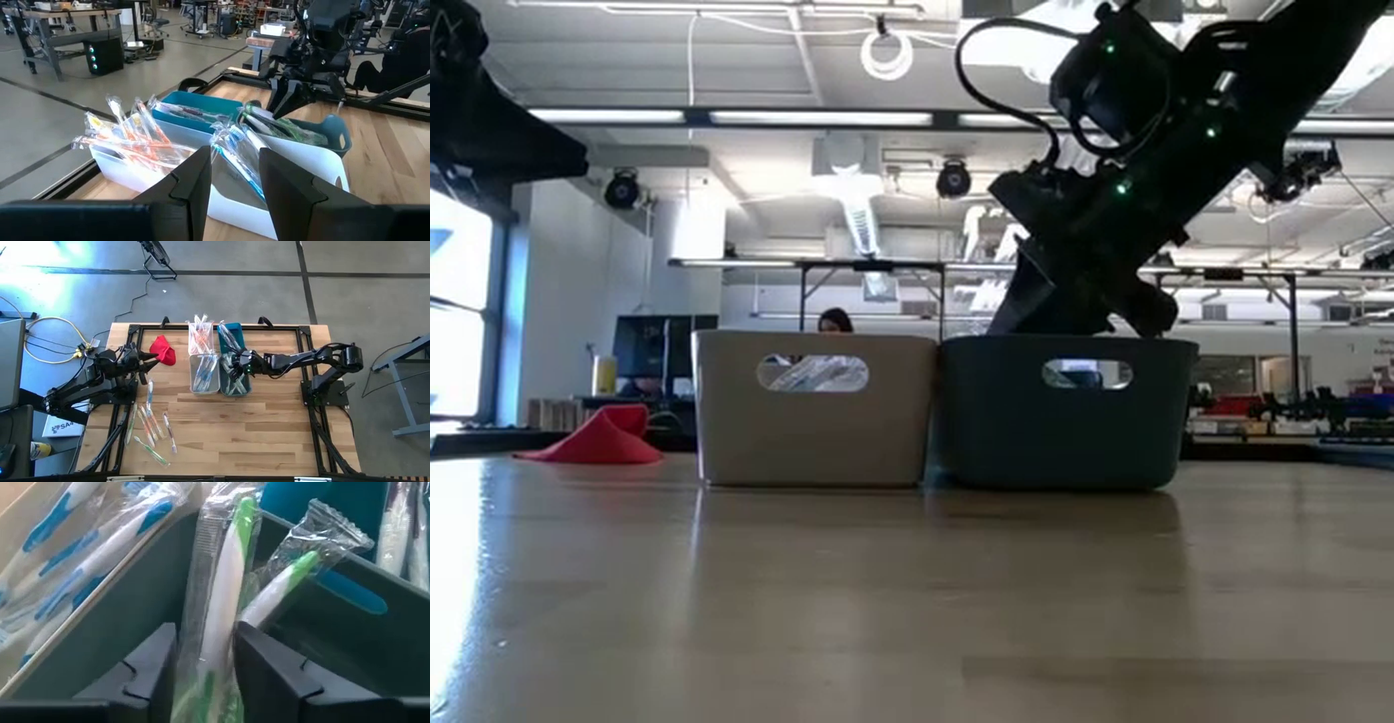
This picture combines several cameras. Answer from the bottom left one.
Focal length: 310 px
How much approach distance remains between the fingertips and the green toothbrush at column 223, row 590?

0.015 m

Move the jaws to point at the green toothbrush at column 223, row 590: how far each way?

right: 0.006 m, up: 0.010 m

